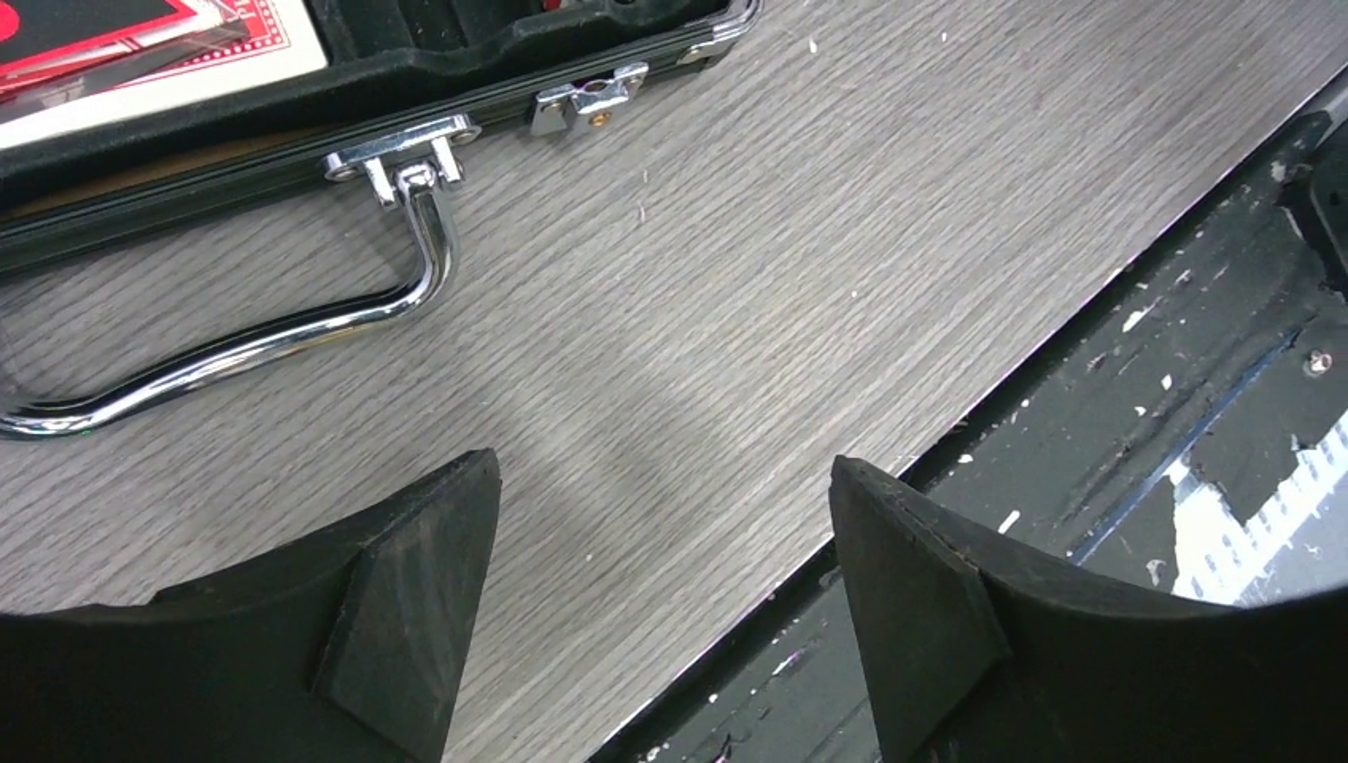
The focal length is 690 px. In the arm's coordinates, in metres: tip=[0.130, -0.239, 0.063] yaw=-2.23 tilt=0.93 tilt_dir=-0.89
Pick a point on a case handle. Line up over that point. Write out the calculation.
Case handle: at (40, 420)
Where the gripper would land: (609, 451)
Error right in the picture: about -0.131 m
Error up in the picture: about 0.010 m
Picture right, in the arm's axes = (cos(yaw), sin(yaw)) = (cos(-2.23), sin(-2.23)) = (-0.612, -0.790)
Picture up, in the arm's axes = (-sin(yaw), cos(yaw)) = (0.790, -0.612)
Move = error right * picture right + error up * picture up = -0.131 * (-0.612, -0.790) + 0.010 * (0.790, -0.612) = (0.088, 0.097) m
New position = tip + move = (0.130, -0.239) + (0.088, 0.097) = (0.218, -0.142) m
Length of the move = sqrt(0.088^2 + 0.097^2) = 0.131 m
Lined up to begin with (within 0.02 m)? 0.131 >= 0.02, so no
